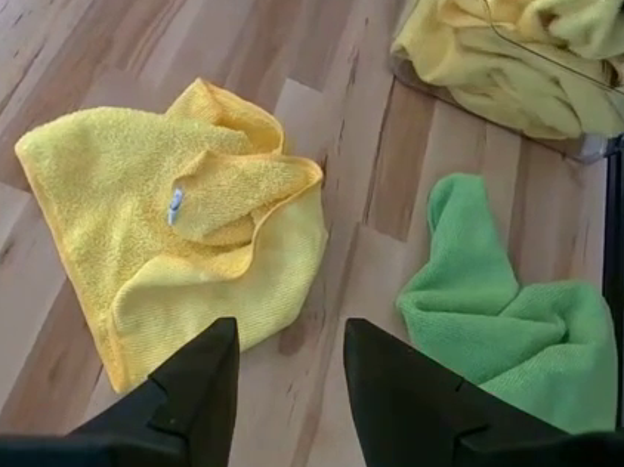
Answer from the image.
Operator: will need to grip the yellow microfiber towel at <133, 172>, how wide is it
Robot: around 17.7 centimetres
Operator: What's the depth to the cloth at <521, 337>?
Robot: around 32.3 centimetres
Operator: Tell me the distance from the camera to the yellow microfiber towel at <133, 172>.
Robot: around 32.4 centimetres
